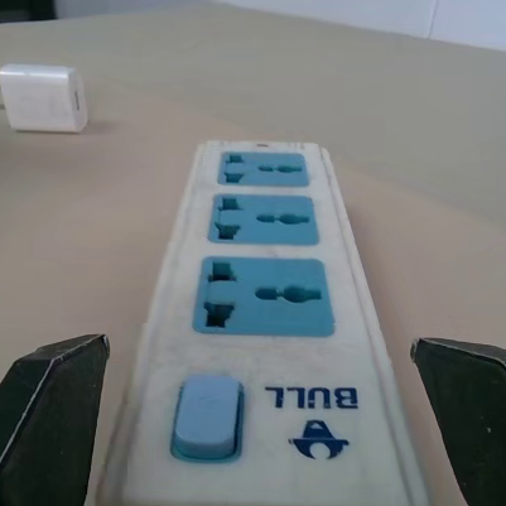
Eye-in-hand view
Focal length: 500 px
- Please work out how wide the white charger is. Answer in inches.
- About 1.9 in across.
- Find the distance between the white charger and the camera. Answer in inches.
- Roughly 11.6 in.
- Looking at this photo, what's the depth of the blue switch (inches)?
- 3.3 in or so.
